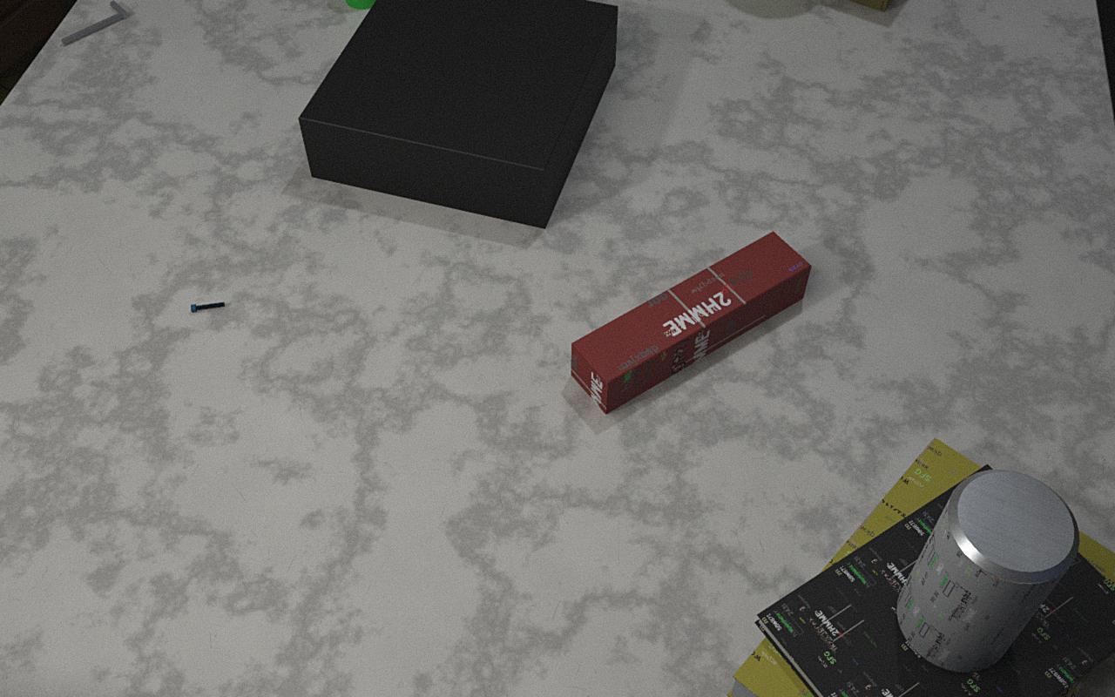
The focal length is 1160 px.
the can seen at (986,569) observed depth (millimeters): 580
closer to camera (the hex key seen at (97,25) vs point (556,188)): point (556,188)
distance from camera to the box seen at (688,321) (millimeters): 832
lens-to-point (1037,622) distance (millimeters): 689
